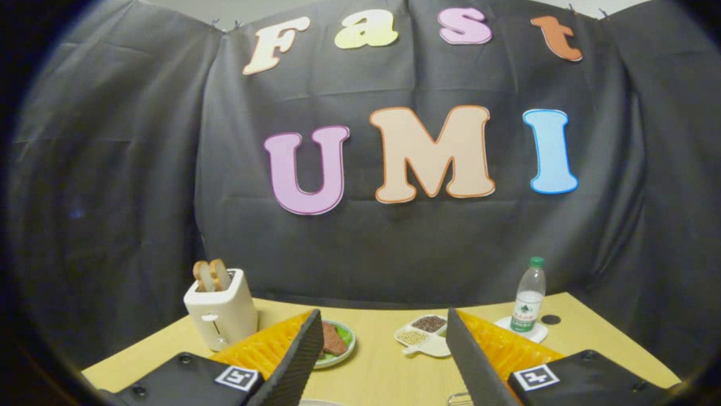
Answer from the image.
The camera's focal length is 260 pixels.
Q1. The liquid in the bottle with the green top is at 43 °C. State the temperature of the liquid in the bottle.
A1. The liquid in the bottle is at 43 °C.

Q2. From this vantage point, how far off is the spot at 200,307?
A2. roughly 41.7 cm

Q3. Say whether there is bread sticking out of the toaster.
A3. Yes, there is.

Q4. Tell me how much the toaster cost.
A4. Can't tell from the photo.

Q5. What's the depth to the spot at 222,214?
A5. roughly 84.9 cm

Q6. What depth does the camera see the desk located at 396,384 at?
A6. roughly 36.3 cm

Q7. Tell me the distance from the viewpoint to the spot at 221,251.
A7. roughly 87.5 cm

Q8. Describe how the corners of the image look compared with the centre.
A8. Darkened by heavy vignetting.

